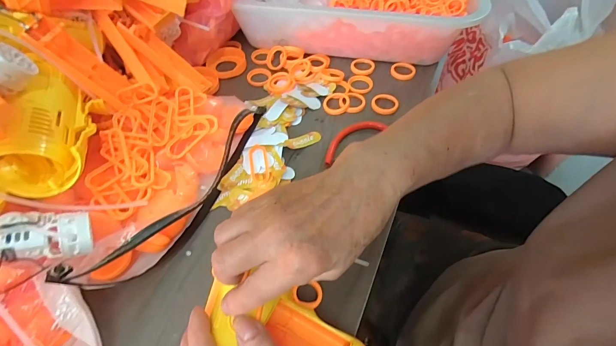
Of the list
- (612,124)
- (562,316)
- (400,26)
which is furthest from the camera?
(400,26)

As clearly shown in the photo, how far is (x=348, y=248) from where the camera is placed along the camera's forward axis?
0.190 meters

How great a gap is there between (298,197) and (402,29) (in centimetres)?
32.0

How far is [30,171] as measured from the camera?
0.284m

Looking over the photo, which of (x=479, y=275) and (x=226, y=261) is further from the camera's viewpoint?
(x=479, y=275)

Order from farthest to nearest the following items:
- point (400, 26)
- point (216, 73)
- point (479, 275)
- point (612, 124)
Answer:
point (216, 73) > point (400, 26) > point (479, 275) > point (612, 124)

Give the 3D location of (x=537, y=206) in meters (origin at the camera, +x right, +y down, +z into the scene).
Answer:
(0.421, 0.062, 0.588)

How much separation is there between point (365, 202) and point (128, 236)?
0.200 metres

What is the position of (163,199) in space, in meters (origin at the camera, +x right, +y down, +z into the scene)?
(-0.139, 0.026, 0.309)

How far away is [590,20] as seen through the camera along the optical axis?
0.489 m

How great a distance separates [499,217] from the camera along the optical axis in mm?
605

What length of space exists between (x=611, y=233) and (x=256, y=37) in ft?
1.526

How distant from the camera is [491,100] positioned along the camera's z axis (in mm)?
267

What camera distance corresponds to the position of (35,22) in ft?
0.979

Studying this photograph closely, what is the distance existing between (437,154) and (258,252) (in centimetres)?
14.9

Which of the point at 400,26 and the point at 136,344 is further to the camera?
the point at 400,26

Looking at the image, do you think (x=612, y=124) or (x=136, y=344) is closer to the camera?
(x=612, y=124)

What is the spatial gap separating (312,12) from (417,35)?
142 millimetres

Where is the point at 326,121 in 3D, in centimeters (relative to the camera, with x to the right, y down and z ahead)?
(2.4, -6.7, 41.7)

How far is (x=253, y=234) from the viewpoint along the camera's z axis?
19.2 centimetres

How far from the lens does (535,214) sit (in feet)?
1.920

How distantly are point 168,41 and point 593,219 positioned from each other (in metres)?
0.452

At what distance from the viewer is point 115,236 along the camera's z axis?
264 millimetres
